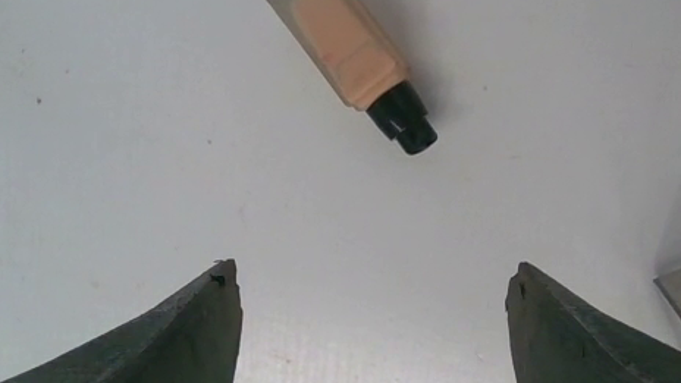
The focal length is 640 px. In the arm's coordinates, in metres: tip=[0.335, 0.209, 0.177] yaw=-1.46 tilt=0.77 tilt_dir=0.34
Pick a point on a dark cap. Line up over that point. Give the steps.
Dark cap: pixel (399, 113)
Going straight down, the gripper lands at: (449, 185)
Offset right in the image ~ -0.020 m
Offset up in the image ~ 0.034 m
Image right, in the arm's axes = (cos(yaw), sin(yaw)) = (cos(-1.46), sin(-1.46)) = (0.111, -0.994)
Image up, in the arm's axes = (-sin(yaw), cos(yaw)) = (0.994, 0.111)
Move = offset right * image right + offset up * image up = -0.020 * (0.111, -0.994) + 0.034 * (0.994, 0.111) = (0.032, 0.024) m
Target = tip + move = (0.335, 0.209) + (0.032, 0.024) = (0.367, 0.233) m
Length of the move = sqrt(0.032**2 + 0.024**2) = 0.040 m
Lined up before the move (within 0.02 m)? 0.040 >= 0.02, so no
